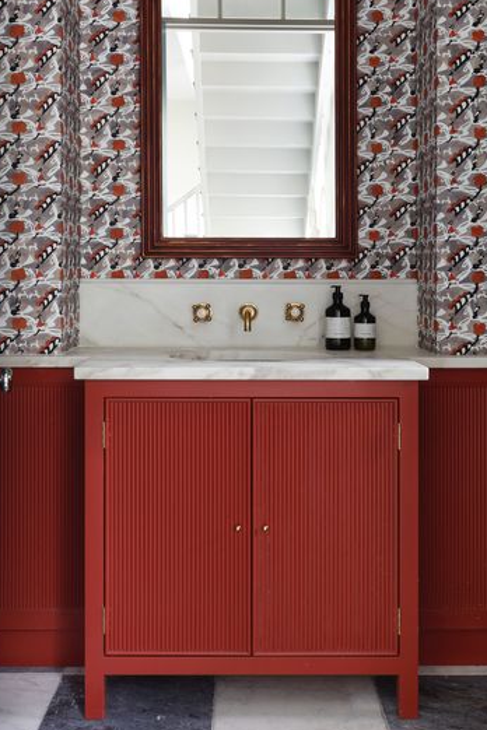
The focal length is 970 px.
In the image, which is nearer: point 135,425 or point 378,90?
point 135,425

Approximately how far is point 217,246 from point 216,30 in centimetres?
72

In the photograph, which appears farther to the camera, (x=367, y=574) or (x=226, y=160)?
(x=226, y=160)

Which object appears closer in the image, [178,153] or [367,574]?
[367,574]

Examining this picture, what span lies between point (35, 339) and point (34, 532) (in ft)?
1.92

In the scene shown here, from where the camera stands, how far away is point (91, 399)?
263 centimetres

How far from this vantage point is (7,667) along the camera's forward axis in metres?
3.01

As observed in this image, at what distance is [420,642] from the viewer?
9.89 feet

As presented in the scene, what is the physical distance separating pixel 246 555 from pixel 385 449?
47 centimetres

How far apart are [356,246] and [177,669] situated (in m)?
1.45

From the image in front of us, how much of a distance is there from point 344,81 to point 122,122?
753 millimetres

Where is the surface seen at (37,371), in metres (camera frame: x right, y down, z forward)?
(-0.62, 0.02, 2.92)

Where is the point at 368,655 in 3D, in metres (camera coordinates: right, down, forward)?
(0.34, 0.79, 2.69)

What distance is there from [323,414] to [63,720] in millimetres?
1085

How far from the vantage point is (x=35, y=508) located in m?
2.96

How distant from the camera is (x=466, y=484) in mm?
2972

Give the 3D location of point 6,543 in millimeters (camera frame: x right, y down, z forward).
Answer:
(-720, 540, 2977)

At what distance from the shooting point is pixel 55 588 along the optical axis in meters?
2.99

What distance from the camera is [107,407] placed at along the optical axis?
264 cm

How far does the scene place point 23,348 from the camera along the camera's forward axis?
295cm

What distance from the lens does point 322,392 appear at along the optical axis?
263 centimetres
